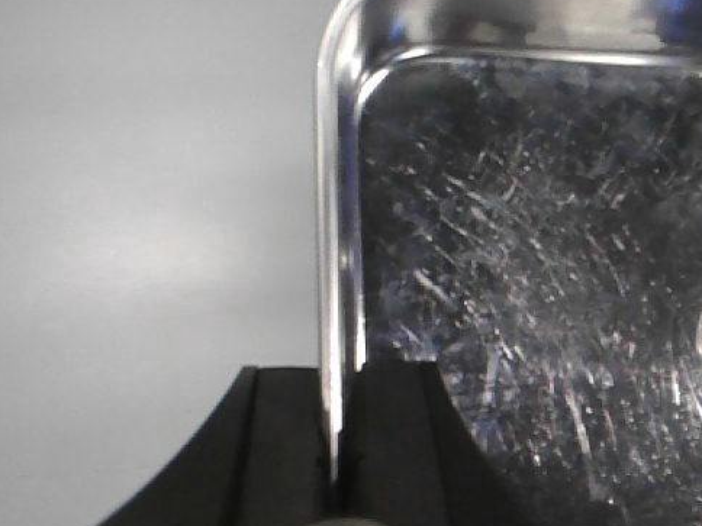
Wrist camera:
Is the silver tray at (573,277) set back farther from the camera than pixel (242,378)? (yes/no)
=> yes
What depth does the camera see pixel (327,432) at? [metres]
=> 0.099 m from the camera.
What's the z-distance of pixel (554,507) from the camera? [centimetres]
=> The depth is 14.9 cm.
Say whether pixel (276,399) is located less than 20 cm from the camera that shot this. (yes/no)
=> yes
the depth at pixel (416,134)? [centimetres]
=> About 14.7 cm from the camera.
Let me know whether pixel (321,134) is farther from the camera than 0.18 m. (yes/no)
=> no
